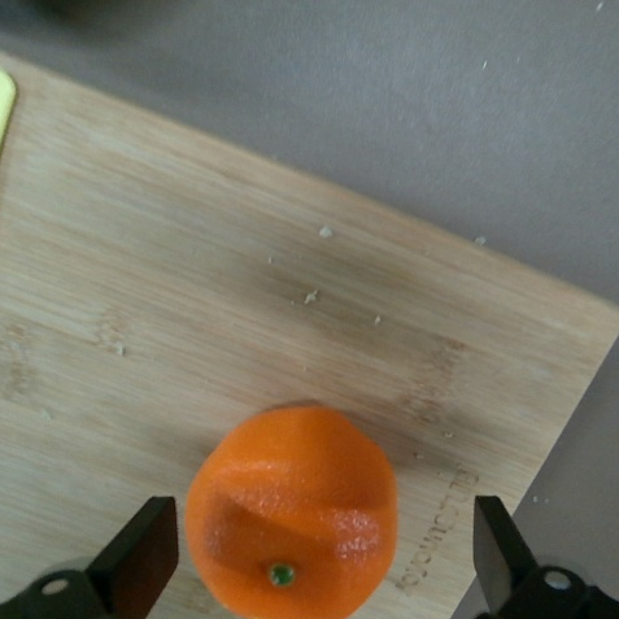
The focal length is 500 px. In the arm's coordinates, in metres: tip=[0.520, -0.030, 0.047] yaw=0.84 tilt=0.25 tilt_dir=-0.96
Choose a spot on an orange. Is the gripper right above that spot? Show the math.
Orange: at (292, 518)
Going straight down, the gripper lands at: (327, 507)
Gap right in the picture ~ -0.009 m
Gap up in the picture ~ 0.005 m, ignoring height (the point only appears below the landing spot because of the viewpoint)
Picture right, in the arm's axes = (cos(yaw), sin(yaw)) = (cos(0.84), sin(0.84)) = (0.667, 0.745)
Picture up, in the arm's axes = (-sin(yaw), cos(yaw)) = (-0.745, 0.667)
Move = gap right * picture right + gap up * picture up = -0.009 * (0.667, 0.745) + 0.005 * (-0.745, 0.667) = (-0.010, -0.003) m
New position = tip + move = (0.520, -0.030) + (-0.010, -0.003) = (0.510, -0.033) m
Distance to move = sqrt((-0.010)**2 + (-0.003)**2) = 0.010 m
Lined up (within 0.02 m)? 0.010 < 0.02, so yes
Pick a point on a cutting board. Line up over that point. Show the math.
Cutting board: at (177, 284)
Going straight down, the gripper lands at: (327, 507)
Gap right in the picture ~ -0.058 m
Gap up in the picture ~ 0.063 m
Picture right, in the arm's axes = (cos(yaw), sin(yaw)) = (cos(0.84), sin(0.84)) = (0.667, 0.745)
Picture up, in the arm's axes = (-sin(yaw), cos(yaw)) = (-0.745, 0.667)
Move = gap right * picture right + gap up * picture up = -0.058 * (0.667, 0.745) + 0.063 * (-0.745, 0.667) = (-0.086, -0.001) m
New position = tip + move = (0.520, -0.030) + (-0.086, -0.001) = (0.434, -0.031) m
Distance to move = sqrt((-0.086)**2 + (-0.001)**2) = 0.086 m
Lined up before the move (within 0.02 m)? 0.086 >= 0.02, so no
